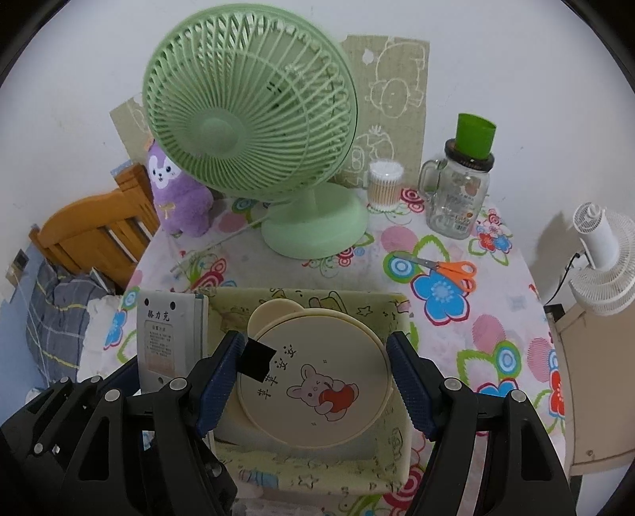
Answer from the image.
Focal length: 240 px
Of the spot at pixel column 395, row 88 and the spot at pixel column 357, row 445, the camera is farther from the spot at pixel column 395, row 88.
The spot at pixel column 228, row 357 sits 9.2 cm from the camera.
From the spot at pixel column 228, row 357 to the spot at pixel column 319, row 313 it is 4.4 cm.
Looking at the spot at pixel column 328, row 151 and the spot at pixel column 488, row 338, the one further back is the spot at pixel column 488, row 338.
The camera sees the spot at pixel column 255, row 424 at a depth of 10.1 cm.
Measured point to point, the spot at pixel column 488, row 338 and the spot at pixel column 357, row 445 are 20.0 cm apart.
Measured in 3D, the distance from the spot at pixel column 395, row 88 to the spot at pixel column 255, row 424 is 43.6 cm.
